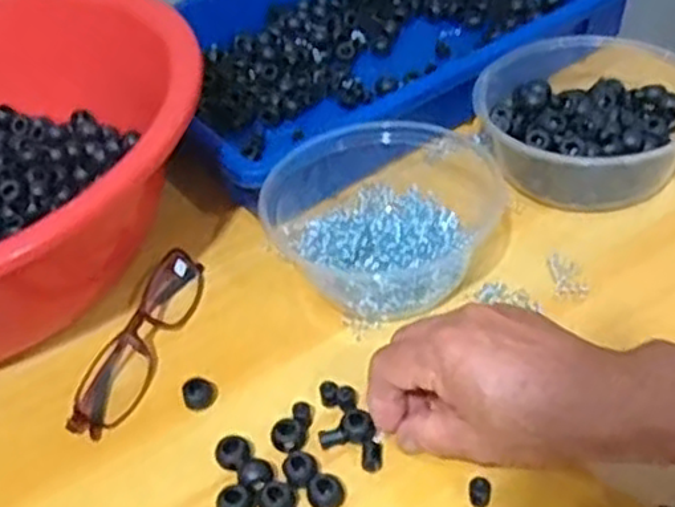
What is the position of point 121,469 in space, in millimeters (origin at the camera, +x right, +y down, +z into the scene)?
(-110, 110, 439)

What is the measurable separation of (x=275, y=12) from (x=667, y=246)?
0.38 meters

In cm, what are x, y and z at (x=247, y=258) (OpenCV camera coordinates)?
(-5.7, 0.3, 54.9)

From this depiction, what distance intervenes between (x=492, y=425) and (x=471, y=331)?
0.04 meters

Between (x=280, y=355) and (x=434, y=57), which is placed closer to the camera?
(x=280, y=355)

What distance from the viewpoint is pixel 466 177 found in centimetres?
58.3

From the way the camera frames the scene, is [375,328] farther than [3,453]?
Yes

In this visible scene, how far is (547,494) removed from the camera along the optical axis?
406mm

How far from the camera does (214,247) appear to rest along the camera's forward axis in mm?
565

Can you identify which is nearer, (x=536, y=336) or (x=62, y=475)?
(x=536, y=336)

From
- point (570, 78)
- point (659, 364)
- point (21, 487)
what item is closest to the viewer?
point (659, 364)

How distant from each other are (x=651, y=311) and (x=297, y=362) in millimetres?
205

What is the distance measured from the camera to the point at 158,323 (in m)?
0.50

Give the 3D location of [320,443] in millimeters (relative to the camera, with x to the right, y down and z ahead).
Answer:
(-9, 96, 436)

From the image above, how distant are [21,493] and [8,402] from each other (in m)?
0.06

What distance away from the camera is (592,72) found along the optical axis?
67.9 centimetres

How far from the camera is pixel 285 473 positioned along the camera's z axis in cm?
42.2

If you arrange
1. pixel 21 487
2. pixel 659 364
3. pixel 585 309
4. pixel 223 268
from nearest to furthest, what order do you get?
1. pixel 659 364
2. pixel 21 487
3. pixel 585 309
4. pixel 223 268

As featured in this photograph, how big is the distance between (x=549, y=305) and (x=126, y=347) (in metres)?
0.24

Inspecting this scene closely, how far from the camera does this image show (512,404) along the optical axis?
0.36m

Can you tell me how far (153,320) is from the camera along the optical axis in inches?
19.52

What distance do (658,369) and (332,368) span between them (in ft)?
0.61

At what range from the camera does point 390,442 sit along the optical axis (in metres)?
0.43
